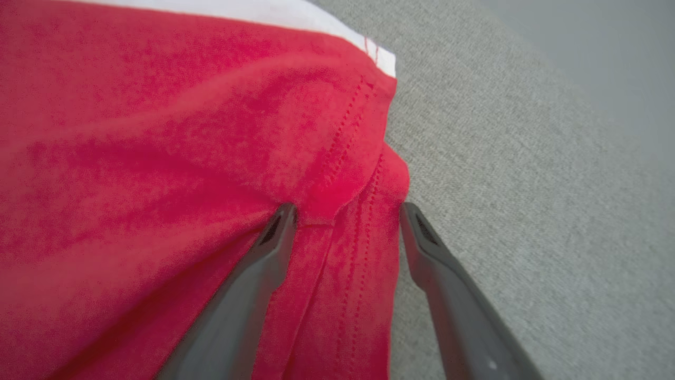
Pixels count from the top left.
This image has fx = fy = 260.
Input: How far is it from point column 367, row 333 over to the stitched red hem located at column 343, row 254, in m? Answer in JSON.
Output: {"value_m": 0.028}
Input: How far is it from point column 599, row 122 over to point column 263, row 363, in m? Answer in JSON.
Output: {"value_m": 0.217}
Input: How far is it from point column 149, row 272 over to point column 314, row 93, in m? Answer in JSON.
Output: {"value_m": 0.087}
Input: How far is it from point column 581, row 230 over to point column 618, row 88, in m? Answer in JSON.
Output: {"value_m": 0.122}
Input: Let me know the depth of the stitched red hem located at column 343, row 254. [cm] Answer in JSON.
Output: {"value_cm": 9.6}
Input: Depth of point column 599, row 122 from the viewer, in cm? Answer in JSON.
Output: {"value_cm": 15.1}
